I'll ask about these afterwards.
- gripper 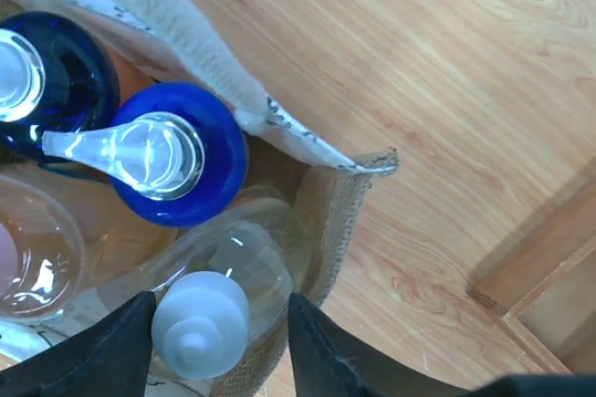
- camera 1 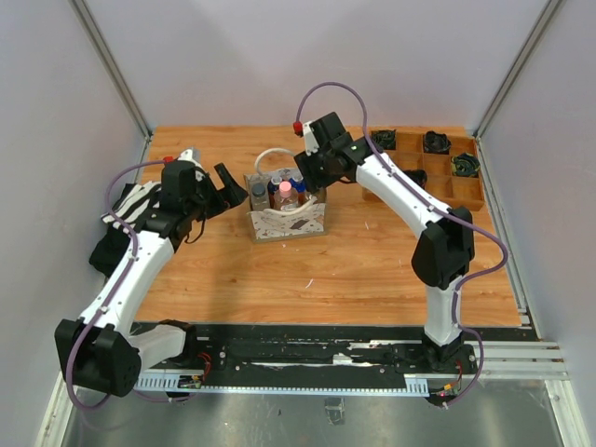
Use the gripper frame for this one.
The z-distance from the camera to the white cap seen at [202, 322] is 4.9 inches.
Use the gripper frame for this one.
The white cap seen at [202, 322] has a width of 1.2 inches.
